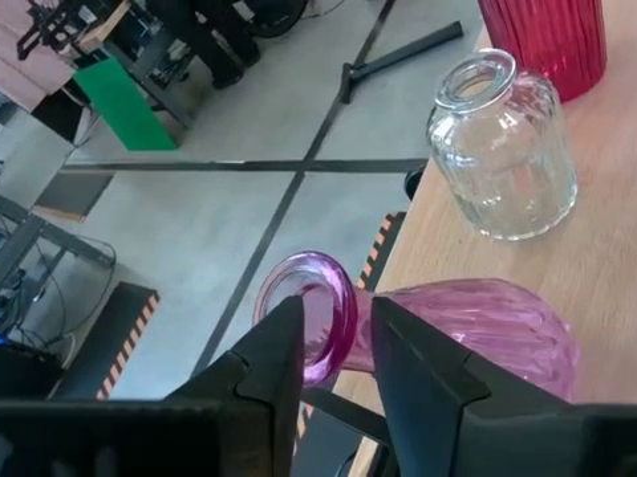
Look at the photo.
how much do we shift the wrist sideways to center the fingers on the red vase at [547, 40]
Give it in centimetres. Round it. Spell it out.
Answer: thirteen centimetres to the right
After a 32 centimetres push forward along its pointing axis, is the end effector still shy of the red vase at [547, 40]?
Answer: no
